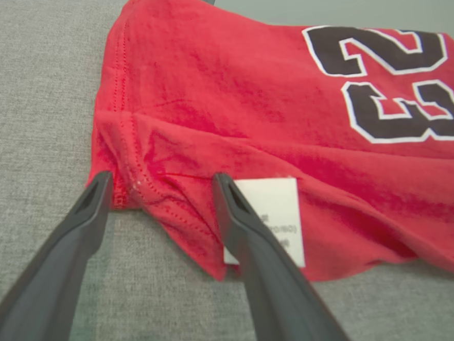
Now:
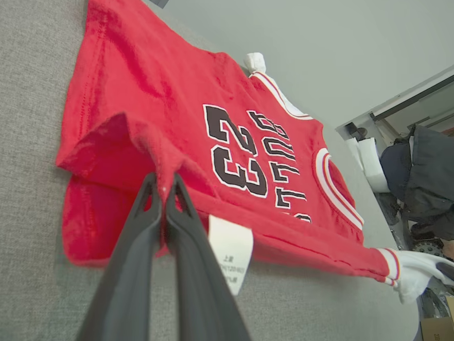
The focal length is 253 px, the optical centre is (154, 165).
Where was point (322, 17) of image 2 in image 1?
out of view
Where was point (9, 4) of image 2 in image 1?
[5, 69]
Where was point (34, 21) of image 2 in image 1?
[34, 78]
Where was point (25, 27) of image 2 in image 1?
[24, 88]
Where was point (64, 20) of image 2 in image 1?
[72, 64]
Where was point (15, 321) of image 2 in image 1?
out of view
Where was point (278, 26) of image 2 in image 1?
out of view
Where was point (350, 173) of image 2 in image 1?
out of view
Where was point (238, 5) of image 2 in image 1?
out of view
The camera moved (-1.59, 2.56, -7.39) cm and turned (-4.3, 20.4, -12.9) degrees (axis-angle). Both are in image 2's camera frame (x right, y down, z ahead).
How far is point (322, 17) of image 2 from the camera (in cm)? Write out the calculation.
Same point in image 1: out of view, so can't triangulate
Depth: about 67.5 cm
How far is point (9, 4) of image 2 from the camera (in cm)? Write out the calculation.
Same point in image 1: (5, 69)
Lens distortion: too large to triangulate
Depth: about 18.7 cm
